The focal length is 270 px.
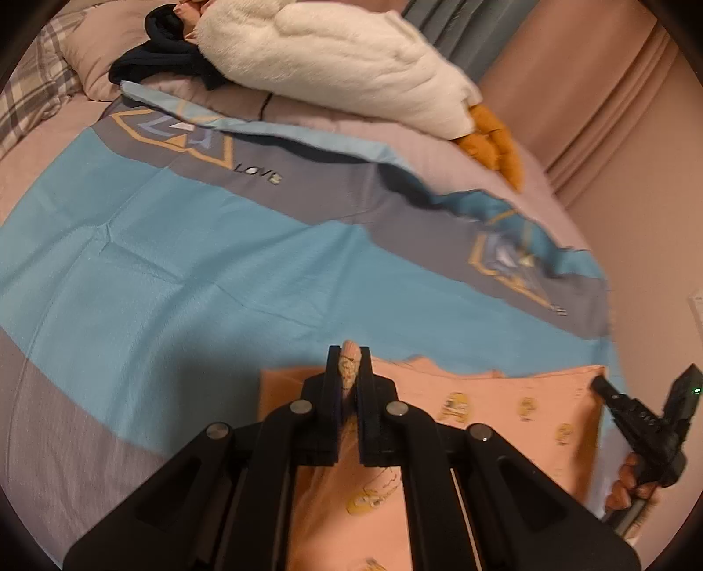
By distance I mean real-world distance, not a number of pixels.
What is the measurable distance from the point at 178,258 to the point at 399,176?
0.29 meters

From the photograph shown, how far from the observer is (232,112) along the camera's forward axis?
322 millimetres

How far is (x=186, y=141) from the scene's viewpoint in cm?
27.5

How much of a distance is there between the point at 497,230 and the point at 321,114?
35.5 centimetres

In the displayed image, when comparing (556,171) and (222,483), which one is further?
(556,171)

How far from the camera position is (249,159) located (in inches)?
11.79

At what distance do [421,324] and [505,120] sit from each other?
1.18 metres

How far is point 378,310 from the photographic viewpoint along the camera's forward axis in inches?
9.77

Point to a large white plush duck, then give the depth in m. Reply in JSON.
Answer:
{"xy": [334, 62], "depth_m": 0.253}

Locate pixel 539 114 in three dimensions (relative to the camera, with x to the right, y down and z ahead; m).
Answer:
(0.856, -0.790, 0.819)

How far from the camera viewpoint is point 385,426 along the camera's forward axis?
0.07 meters

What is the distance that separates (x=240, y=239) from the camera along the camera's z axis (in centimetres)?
22.8

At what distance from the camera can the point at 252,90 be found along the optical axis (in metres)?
0.31

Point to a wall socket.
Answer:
(697, 308)

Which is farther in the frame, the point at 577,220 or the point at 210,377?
the point at 577,220

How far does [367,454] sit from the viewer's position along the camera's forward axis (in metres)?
0.06

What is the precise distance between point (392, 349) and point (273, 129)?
1.042 feet

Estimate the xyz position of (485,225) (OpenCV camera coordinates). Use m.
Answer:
(0.234, -0.108, 0.426)

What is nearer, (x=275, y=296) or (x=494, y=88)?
(x=275, y=296)
